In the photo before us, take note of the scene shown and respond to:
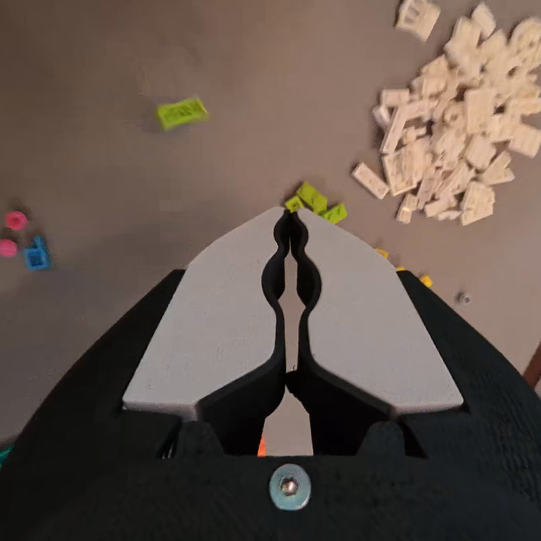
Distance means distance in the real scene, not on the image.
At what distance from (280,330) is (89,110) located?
0.143 m

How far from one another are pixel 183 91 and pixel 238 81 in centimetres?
2.7

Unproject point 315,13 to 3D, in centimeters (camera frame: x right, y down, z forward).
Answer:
(2.2, -13.0, 16.8)

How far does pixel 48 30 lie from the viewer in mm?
148

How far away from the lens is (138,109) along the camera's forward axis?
165mm

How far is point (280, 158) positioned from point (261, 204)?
2.6 cm

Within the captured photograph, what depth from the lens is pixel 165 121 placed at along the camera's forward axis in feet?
0.543

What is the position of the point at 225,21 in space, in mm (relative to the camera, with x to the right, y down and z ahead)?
(-21, -118, 161)

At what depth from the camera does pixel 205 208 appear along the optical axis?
0.615 feet

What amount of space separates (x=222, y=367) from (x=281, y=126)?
145 mm

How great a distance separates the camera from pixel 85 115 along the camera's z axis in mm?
161

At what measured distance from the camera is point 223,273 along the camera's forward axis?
9.6 cm

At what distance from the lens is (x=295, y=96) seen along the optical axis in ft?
0.588

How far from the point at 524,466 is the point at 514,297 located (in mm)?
248

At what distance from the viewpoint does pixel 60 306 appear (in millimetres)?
186

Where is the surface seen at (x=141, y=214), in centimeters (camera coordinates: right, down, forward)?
(-6.3, -2.9, 18.1)

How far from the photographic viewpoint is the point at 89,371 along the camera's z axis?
0.245ft
